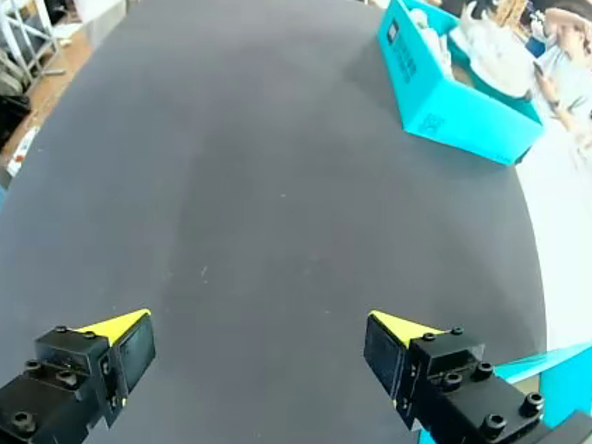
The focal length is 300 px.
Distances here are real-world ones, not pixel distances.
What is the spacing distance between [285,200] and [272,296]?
0.418ft

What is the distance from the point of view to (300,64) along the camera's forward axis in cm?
52.2

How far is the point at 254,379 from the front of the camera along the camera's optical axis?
11.56 inches

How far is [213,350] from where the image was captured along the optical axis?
0.30 metres

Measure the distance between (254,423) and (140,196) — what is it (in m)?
0.31

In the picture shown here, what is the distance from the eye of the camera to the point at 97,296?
28.6cm

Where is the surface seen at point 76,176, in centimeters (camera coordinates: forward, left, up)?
(33.7, 31.2, 6.3)

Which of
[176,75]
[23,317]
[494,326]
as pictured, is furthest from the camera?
[176,75]

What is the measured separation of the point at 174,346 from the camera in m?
0.29

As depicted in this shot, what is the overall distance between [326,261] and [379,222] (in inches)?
4.03

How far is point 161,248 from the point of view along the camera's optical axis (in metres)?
0.33

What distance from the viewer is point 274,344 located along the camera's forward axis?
314 millimetres

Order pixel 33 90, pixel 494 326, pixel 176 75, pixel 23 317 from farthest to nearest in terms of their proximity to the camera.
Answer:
1. pixel 33 90
2. pixel 176 75
3. pixel 494 326
4. pixel 23 317

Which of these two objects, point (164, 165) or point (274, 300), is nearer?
point (274, 300)

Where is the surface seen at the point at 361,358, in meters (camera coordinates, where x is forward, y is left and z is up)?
(0.327, -0.083, -0.165)

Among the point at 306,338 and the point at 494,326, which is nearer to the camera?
the point at 306,338

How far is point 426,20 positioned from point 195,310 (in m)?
0.82

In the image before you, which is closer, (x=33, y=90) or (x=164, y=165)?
(x=164, y=165)

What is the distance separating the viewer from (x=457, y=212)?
1.481 feet

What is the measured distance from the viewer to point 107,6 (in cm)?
63.6

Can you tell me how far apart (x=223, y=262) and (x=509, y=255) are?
49.5 centimetres

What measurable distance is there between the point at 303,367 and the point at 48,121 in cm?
55.4

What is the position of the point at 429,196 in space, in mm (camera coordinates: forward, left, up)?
(450, -219, 39)
